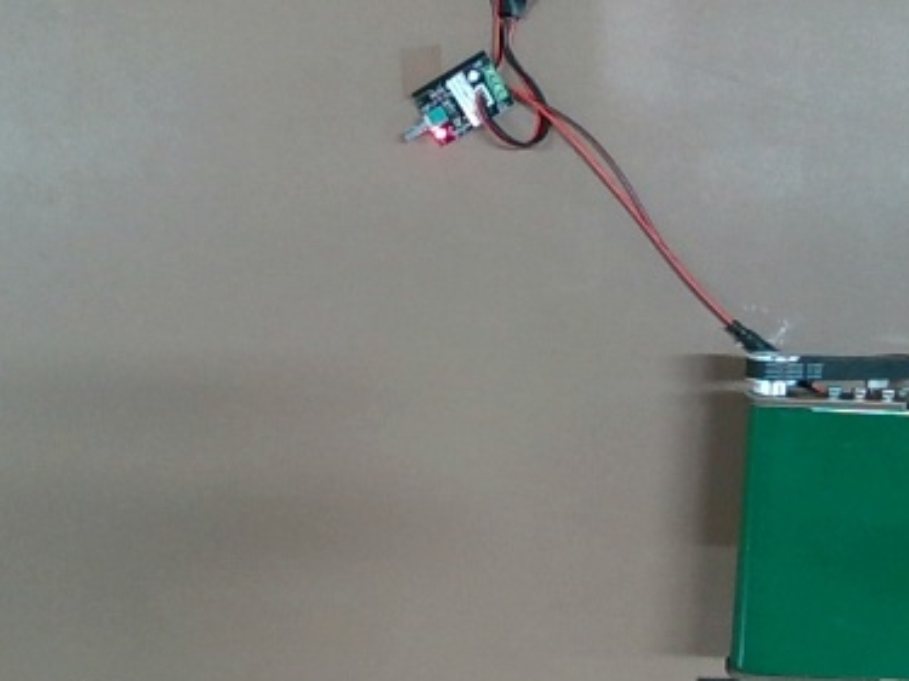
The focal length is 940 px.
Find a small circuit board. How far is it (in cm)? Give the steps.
Position in the image: (456, 102)
Endpoints: (405, 134), (501, 76)
Size in pixels = sqrt((501 - 405)^2 + (134 - 76)^2) = 112 px
Physical size: about 6.4 cm
Depth = focal length * physical size / size in pixels = 940 * 6.4 / 112 = 53.7 cm
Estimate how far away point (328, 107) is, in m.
0.550
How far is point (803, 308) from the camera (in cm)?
55.5
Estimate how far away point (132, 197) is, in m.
0.560
